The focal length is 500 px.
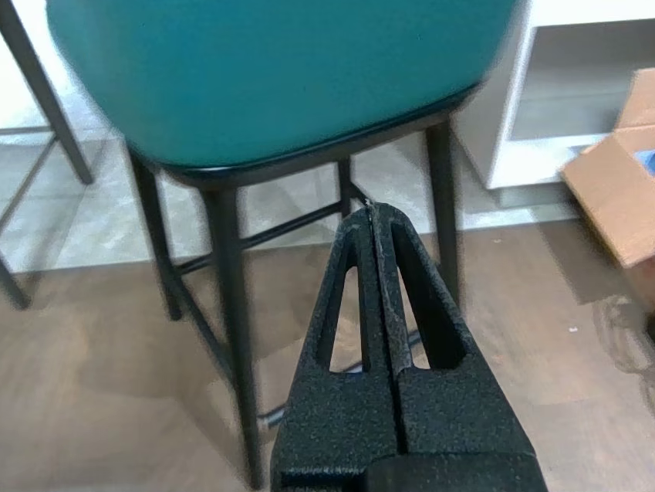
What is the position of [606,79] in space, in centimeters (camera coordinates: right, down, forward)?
(74.1, -44.4, 128.3)

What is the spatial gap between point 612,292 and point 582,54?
64.6 centimetres

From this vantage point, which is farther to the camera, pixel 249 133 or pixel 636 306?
pixel 636 306

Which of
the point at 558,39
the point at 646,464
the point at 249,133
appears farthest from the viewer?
the point at 558,39

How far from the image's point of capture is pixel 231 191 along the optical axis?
44.9 centimetres

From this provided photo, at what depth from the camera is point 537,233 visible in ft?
3.573

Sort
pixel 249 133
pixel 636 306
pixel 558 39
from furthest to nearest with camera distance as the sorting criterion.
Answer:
pixel 558 39
pixel 636 306
pixel 249 133

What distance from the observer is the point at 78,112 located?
1528mm

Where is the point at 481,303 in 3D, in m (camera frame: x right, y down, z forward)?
(0.300, 0.112, 0.965)

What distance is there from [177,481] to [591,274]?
2.832ft

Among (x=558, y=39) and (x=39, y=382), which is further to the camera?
(x=558, y=39)

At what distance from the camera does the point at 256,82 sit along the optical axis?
0.327 m

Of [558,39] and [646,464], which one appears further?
[558,39]

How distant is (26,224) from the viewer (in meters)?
1.169

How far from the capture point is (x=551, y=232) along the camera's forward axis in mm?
1086

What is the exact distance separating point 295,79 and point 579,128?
3.520ft

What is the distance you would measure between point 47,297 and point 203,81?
0.879 m

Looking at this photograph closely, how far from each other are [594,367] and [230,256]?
0.705 m

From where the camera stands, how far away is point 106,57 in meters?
0.313

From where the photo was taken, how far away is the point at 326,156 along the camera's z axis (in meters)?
0.425

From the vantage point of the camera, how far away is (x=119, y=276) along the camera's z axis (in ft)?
3.429

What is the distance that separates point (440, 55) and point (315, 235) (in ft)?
2.428

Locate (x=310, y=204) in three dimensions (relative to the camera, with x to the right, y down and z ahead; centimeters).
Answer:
(-4.4, -10.2, 120.0)
